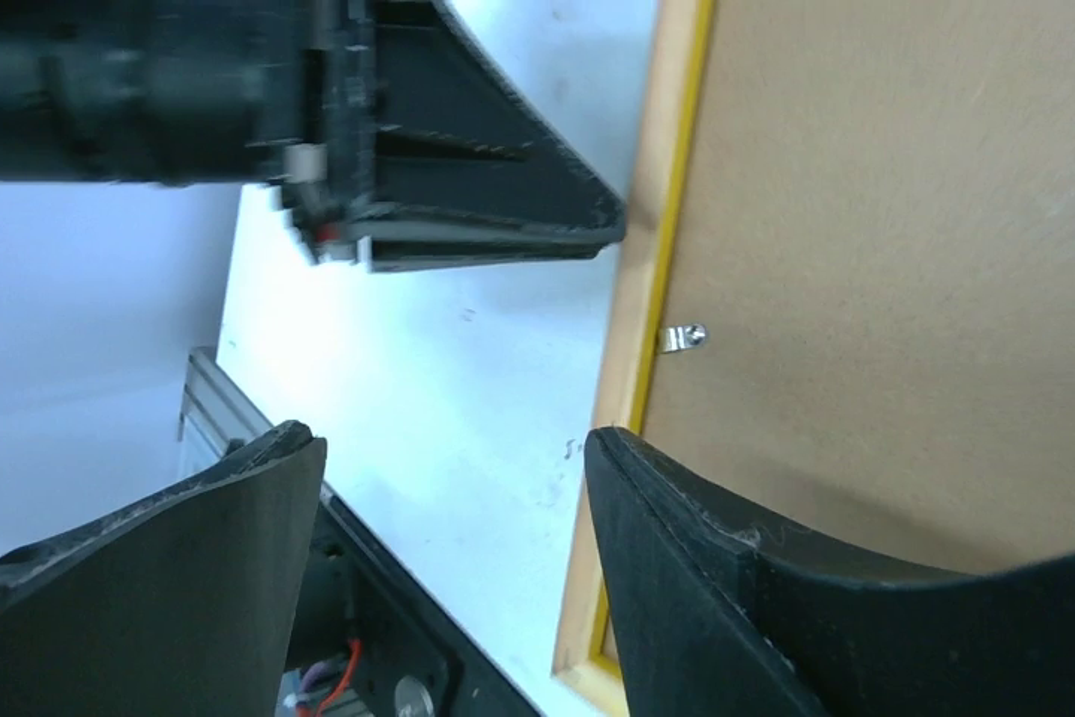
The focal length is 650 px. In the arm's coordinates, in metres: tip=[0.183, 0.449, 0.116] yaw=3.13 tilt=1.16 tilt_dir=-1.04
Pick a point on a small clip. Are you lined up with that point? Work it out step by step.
Small clip: pixel (683, 339)
Going straight down, the gripper lands at: (694, 419)
Gap right in the image: about -0.003 m
Gap up in the image: about 0.027 m
Image right, in the arm's axes = (cos(yaw), sin(yaw)) = (cos(3.13), sin(3.13)) = (-1.000, 0.012)
Image up, in the arm's axes = (-sin(yaw), cos(yaw)) = (-0.012, -1.000)
Move = gap right * image right + gap up * image up = -0.003 * (-1.000, 0.012) + 0.027 * (-0.012, -1.000) = (0.003, -0.027) m
Target = tip + move = (0.183, 0.449) + (0.003, -0.027) = (0.186, 0.422) m
Distance to move = sqrt(0.003^2 + (-0.027)^2) = 0.027 m
Lined up (within 0.02 m)? 0.027 >= 0.02, so no
